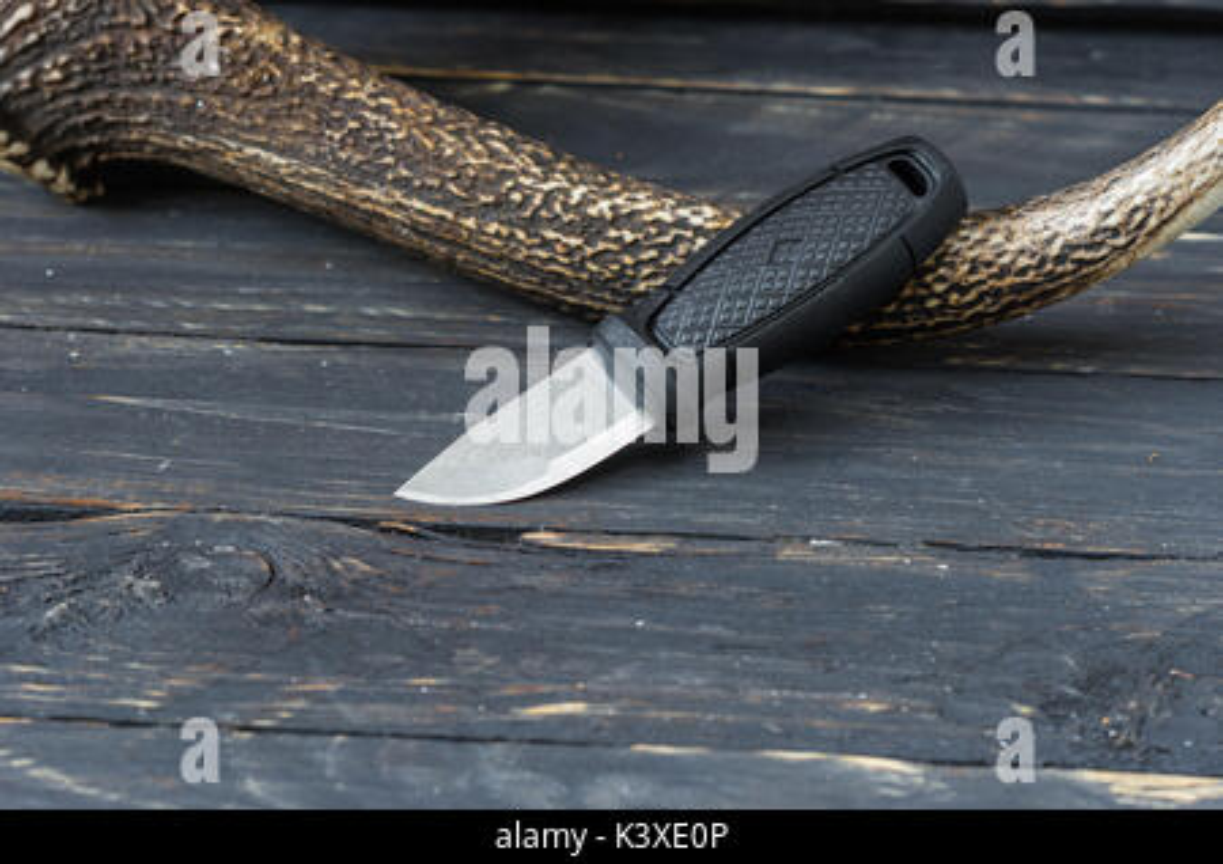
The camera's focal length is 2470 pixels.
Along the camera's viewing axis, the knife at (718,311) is 21 inches out.
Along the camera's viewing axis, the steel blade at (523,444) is 21 inches out.
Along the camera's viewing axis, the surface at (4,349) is 22 inches out.
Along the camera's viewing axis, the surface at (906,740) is 19 inches out.
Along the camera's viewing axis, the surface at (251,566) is 20 inches out.
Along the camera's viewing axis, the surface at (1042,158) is 25 inches out.
